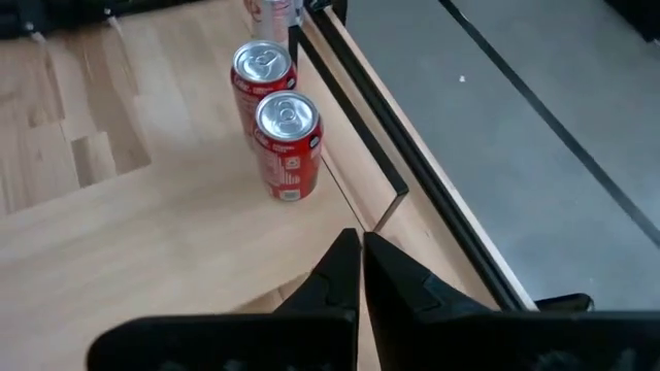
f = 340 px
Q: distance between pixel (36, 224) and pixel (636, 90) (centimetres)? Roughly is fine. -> Around 261 centimetres.
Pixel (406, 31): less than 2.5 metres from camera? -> Yes.
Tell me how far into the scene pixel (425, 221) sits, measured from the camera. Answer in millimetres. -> Around 446 millimetres.
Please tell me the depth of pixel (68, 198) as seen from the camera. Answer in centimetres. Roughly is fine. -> Around 36 centimetres.
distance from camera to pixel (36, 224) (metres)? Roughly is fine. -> Around 0.35 metres.
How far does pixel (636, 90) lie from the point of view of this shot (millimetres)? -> Around 1886 millimetres.
